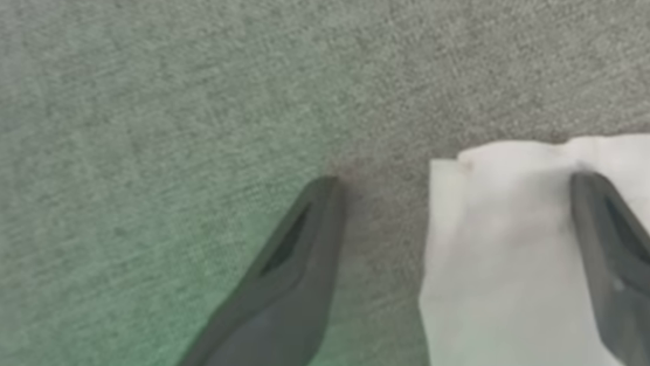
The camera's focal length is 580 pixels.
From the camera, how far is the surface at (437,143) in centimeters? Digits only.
10.3
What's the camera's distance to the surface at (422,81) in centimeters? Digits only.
10.4
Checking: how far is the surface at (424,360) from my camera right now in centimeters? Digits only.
10.1
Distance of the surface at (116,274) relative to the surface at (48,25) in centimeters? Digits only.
4.9
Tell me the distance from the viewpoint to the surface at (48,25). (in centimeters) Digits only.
12.0
